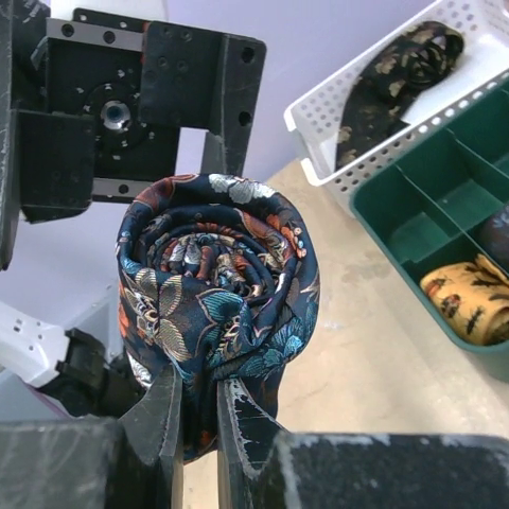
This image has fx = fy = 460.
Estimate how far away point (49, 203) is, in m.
0.25
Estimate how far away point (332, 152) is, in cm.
68.6
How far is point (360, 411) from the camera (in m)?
0.44
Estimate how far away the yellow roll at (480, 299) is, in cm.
33.7
